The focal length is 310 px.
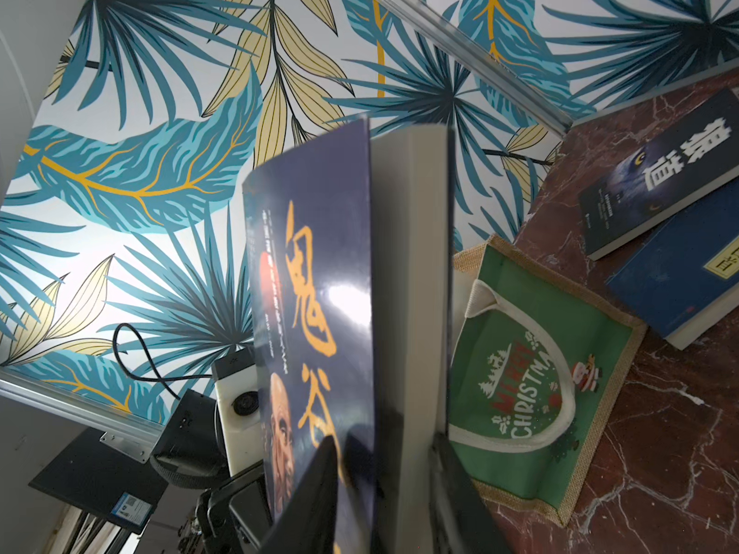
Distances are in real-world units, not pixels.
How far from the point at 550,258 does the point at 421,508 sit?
0.590 m

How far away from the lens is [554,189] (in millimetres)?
639

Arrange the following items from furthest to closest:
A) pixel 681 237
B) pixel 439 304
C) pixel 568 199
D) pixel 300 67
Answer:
1. pixel 300 67
2. pixel 568 199
3. pixel 681 237
4. pixel 439 304

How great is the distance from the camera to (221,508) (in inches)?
8.46

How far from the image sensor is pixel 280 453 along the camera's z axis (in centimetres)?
15.3

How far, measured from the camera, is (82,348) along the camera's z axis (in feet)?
2.189

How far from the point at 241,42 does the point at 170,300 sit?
50.9 centimetres

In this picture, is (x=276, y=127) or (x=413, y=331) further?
(x=276, y=127)

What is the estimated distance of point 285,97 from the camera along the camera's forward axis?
2.103ft

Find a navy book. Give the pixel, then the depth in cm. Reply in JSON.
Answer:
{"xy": [723, 254], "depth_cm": 31.8}

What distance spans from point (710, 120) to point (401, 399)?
577 millimetres

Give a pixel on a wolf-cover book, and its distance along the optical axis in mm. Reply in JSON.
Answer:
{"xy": [674, 173], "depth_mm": 397}

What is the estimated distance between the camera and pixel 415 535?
85 mm

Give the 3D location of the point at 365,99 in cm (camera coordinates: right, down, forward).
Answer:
(-0.8, -35.5, 66.6)

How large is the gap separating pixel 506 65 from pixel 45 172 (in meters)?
0.940

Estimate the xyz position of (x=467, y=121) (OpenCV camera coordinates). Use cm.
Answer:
(22.8, -33.6, 70.7)

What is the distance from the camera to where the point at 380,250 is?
0.079 meters

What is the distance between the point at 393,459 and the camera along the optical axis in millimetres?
82

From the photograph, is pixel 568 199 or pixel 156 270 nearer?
pixel 568 199
